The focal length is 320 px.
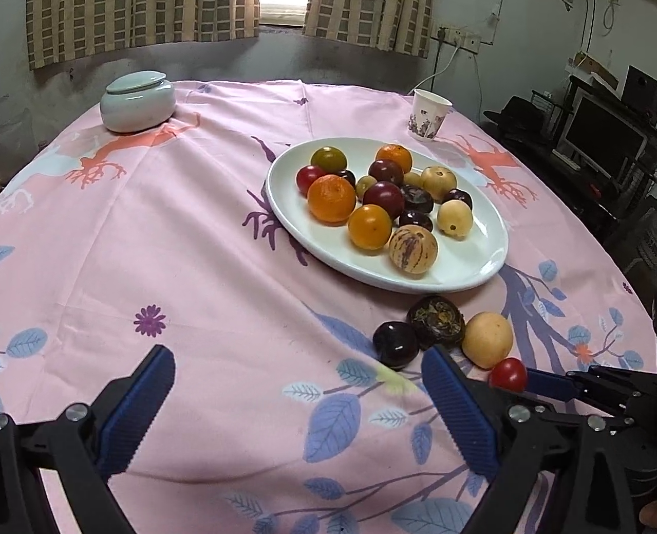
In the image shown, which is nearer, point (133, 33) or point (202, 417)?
point (202, 417)

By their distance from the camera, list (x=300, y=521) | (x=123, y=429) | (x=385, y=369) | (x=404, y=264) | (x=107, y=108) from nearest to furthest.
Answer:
1. (x=123, y=429)
2. (x=300, y=521)
3. (x=385, y=369)
4. (x=404, y=264)
5. (x=107, y=108)

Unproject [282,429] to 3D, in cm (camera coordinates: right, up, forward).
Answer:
(-2.5, -9.5, 16.6)

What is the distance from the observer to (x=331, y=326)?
22.2 cm

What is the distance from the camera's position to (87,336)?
0.571ft

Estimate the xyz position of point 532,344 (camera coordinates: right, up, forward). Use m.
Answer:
(0.190, -0.071, 0.241)

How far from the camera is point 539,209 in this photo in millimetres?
404

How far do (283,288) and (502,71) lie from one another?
60.53 inches

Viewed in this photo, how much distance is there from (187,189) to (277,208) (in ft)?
0.418

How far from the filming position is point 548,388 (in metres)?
0.180

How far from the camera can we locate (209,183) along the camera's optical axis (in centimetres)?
32.0

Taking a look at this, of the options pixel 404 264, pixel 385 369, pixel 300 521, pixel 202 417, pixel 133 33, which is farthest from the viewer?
pixel 133 33

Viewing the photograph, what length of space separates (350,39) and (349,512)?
3.787 feet

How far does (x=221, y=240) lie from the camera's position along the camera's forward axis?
0.855ft

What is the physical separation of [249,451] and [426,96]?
589mm

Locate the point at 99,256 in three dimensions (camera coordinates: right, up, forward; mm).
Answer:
(-201, 8, 226)

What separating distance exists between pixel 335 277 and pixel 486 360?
0.134 m

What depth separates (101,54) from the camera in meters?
0.749

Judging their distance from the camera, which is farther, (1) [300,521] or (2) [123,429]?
(1) [300,521]

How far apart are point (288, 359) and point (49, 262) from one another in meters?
0.236

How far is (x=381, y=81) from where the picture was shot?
1.109 metres

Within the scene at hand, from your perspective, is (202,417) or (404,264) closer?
(202,417)

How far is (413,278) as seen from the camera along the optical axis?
26.3 cm
